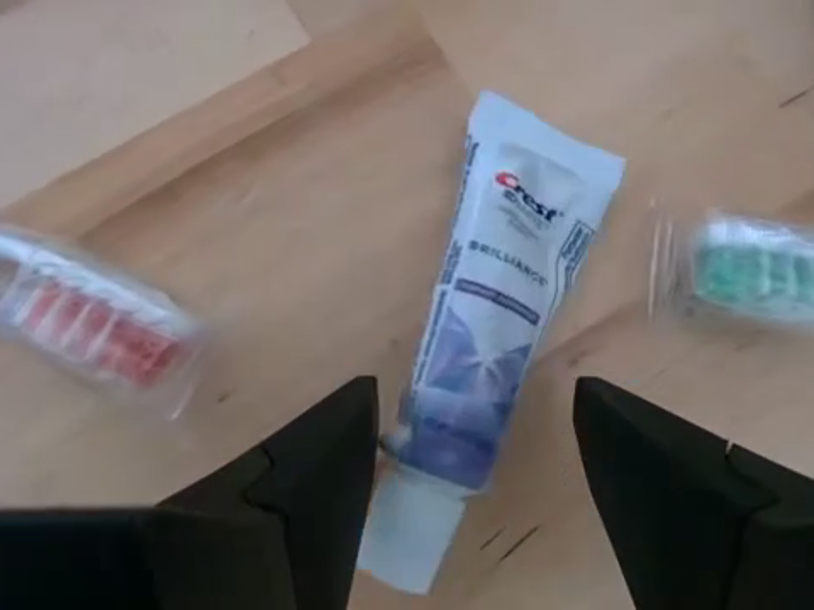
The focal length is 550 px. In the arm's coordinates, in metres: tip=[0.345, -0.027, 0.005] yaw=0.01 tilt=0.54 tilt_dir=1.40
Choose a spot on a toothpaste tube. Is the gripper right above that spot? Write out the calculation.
Toothpaste tube: pixel (487, 278)
Going straight down, the gripper lands at: (480, 406)
Error right in the image ≈ 0.001 m
Error up in the image ≈ 0.024 m
Image right, in the arm's axes = (cos(yaw), sin(yaw)) = (cos(0.01), sin(0.01)) = (1.000, 0.010)
Image up, in the arm's axes = (-sin(yaw), cos(yaw)) = (-0.010, 1.000)
Move = error right * image right + error up * image up = 0.001 * (1.000, 0.010) + 0.024 * (-0.010, 1.000) = (0.001, 0.024) m
Target = tip + move = (0.345, -0.027) + (0.001, 0.024) = (0.346, -0.003) m
Distance to move = sqrt(0.001^2 + 0.024^2) = 0.024 m
Lined up (within 0.02 m)? 0.024 >= 0.02, so no
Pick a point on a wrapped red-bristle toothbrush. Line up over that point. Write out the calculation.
Wrapped red-bristle toothbrush: pixel (61, 314)
Going straight down, the gripper lands at: (480, 406)
Error right in the image ≈ -0.083 m
Error up in the image ≈ 0.018 m
Image right, in the arm's axes = (cos(yaw), sin(yaw)) = (cos(0.01), sin(0.01)) = (1.000, 0.010)
Image up, in the arm's axes = (-sin(yaw), cos(yaw)) = (-0.010, 1.000)
Move = error right * image right + error up * image up = -0.083 * (1.000, 0.010) + 0.018 * (-0.010, 1.000) = (-0.083, 0.017) m
Target = tip + move = (0.345, -0.027) + (-0.083, 0.017) = (0.262, -0.010) m
Distance to move = sqrt((-0.083)^2 + 0.017^2) = 0.085 m
Lined up before moving (within 0.02 m)? 0.085 >= 0.02, so no
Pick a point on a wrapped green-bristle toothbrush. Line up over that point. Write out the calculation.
Wrapped green-bristle toothbrush: pixel (792, 278)
Going straight down, the gripper lands at: (480, 406)
Error right in the image ≈ 0.066 m
Error up in the image ≈ 0.025 m
Image right, in the arm's axes = (cos(yaw), sin(yaw)) = (cos(0.01), sin(0.01)) = (1.000, 0.010)
Image up, in the arm's axes = (-sin(yaw), cos(yaw)) = (-0.010, 1.000)
Move = error right * image right + error up * image up = 0.066 * (1.000, 0.010) + 0.025 * (-0.010, 1.000) = (0.066, 0.026) m
Target = tip + move = (0.345, -0.027) + (0.066, 0.026) = (0.411, -0.001) m
Distance to move = sqrt(0.066^2 + 0.026^2) = 0.071 m
Lined up before moving (within 0.02 m)? 0.071 >= 0.02, so no
